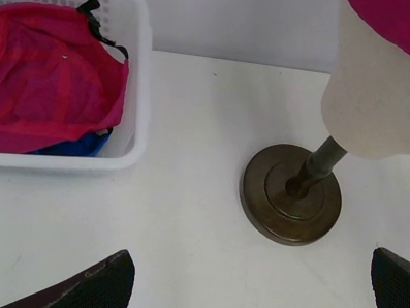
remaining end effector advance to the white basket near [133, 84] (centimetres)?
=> About 35cm.
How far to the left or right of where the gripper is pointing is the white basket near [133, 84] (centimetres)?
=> 15cm left.
